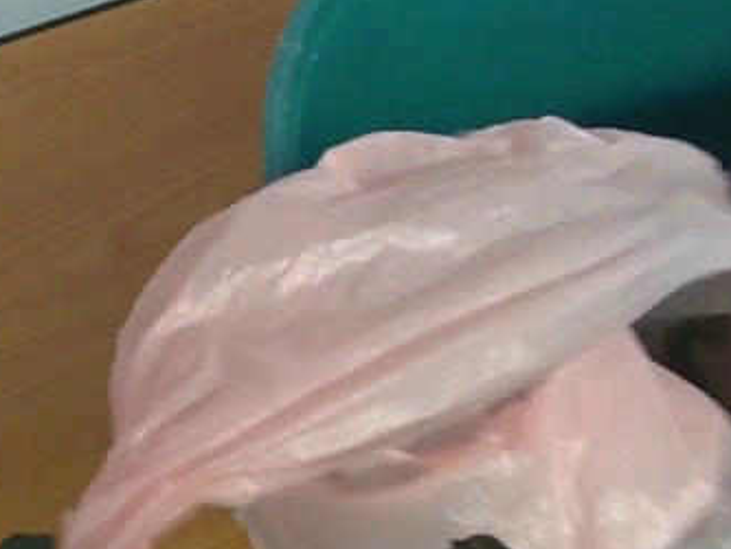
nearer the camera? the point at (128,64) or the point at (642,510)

point at (642,510)

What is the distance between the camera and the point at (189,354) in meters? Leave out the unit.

0.113

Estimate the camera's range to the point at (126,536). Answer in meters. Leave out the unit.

0.089

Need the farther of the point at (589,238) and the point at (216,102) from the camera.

point at (216,102)

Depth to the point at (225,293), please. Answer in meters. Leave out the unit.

0.120

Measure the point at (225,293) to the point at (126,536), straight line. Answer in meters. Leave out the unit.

0.040

